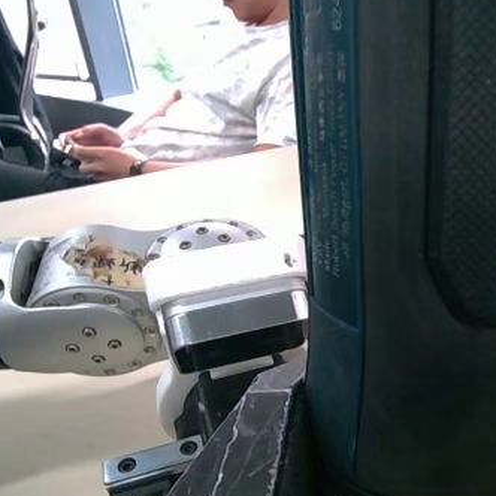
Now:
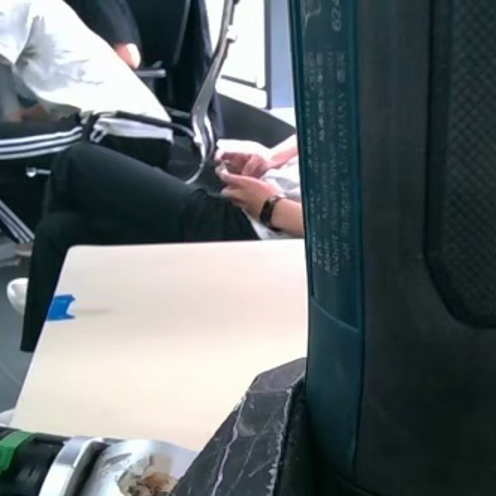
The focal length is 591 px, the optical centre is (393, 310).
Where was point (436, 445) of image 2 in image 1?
on the gripper
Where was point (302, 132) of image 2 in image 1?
on the gripper
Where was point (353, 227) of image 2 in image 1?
on the gripper
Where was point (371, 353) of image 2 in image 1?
on the gripper
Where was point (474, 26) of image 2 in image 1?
on the gripper
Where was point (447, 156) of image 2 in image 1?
on the gripper
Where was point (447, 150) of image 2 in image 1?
on the gripper
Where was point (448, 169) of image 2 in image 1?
on the gripper
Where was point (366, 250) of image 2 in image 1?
on the gripper
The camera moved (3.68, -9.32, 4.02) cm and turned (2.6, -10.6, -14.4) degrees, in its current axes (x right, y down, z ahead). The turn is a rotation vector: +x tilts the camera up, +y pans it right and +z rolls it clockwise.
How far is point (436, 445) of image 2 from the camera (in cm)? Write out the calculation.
Same point in image 1: it moves with the camera, so can't triangulate
Estimated depth ≈ 6.8 cm
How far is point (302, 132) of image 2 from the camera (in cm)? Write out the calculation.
Same point in image 1: it moves with the camera, so can't triangulate
Estimated depth ≈ 6.5 cm
